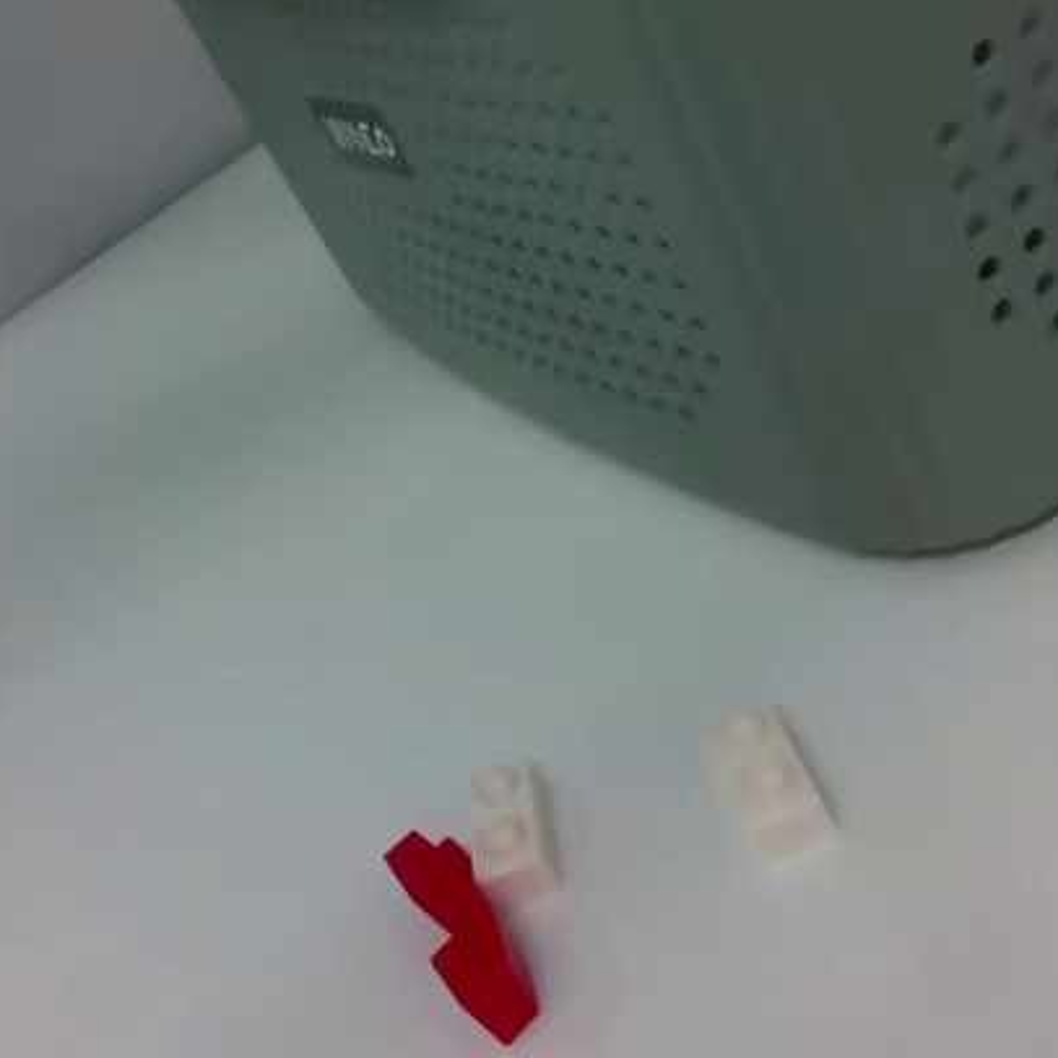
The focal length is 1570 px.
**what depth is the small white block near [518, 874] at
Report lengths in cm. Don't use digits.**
thirty-two centimetres

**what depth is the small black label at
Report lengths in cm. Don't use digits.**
forty-three centimetres

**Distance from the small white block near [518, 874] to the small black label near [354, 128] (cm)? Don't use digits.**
twenty-one centimetres

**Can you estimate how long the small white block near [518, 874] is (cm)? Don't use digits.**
three centimetres

